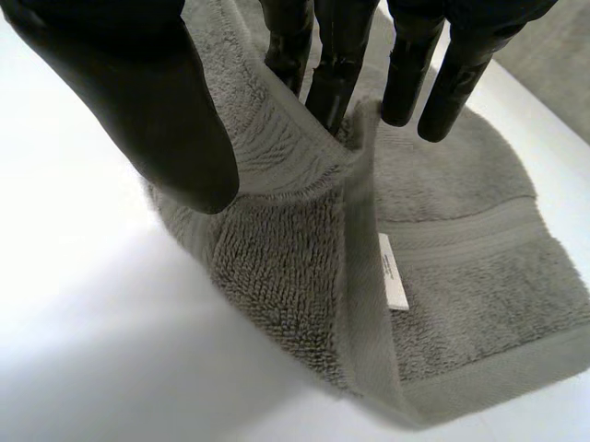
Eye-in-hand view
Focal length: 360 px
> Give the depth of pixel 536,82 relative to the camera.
The depth is 23.6 inches.
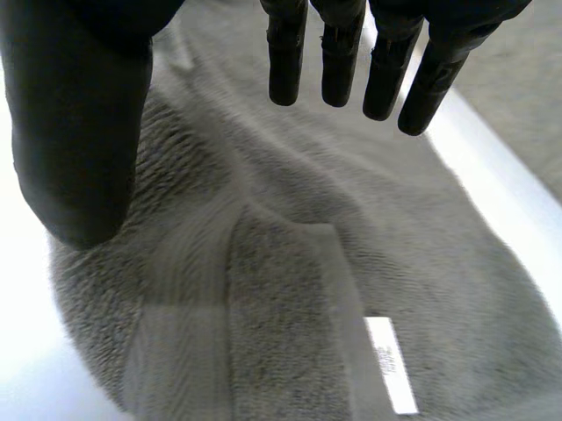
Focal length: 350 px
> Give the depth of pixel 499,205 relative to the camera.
The depth is 18.7 inches.
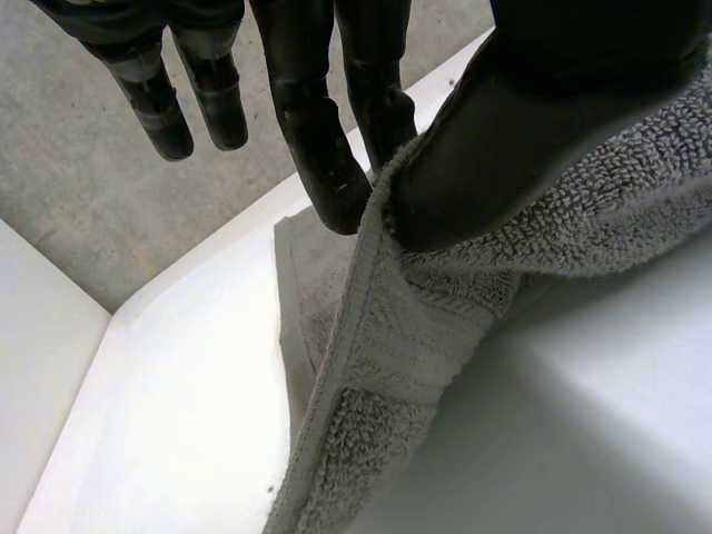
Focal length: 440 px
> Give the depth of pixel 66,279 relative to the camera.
The depth is 23.9 inches.
